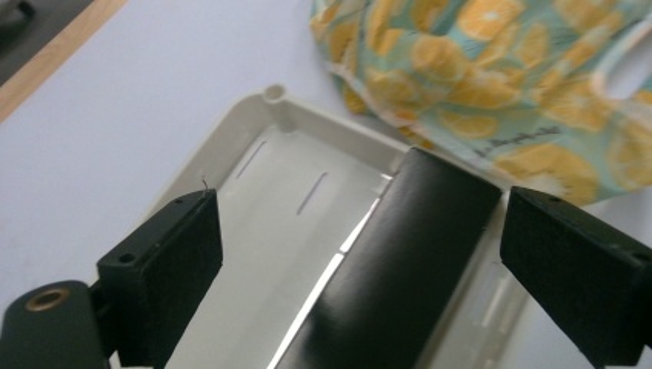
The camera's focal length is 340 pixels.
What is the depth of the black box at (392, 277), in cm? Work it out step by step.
True span: about 4.7 cm
Edges: (348, 253), (445, 306)
Span in pixels = sqrt((445 - 348)^2 + (306 - 253)^2) = 111 px
Depth = focal length * true span / span in pixels = 340 * 4.7 / 111 = 14.4 cm
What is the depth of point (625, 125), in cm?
15.5
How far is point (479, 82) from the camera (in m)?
0.162
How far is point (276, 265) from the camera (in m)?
0.213
